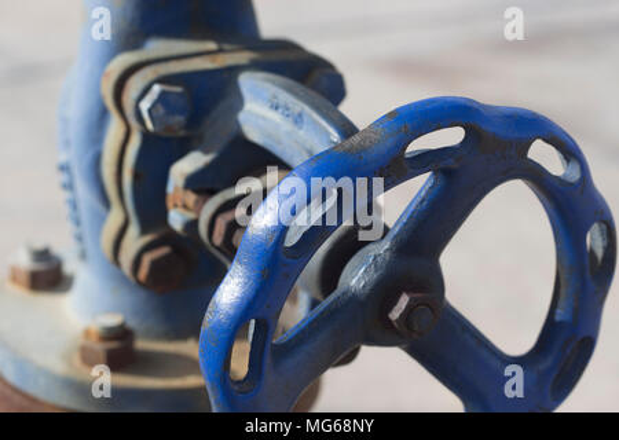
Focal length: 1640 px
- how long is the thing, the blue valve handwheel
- 0.197 m
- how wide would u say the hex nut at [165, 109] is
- 0.027 m
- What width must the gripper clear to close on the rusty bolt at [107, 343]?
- 0.031 m
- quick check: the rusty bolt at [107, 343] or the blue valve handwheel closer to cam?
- the blue valve handwheel
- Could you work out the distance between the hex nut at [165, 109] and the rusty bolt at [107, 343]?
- 0.147 m
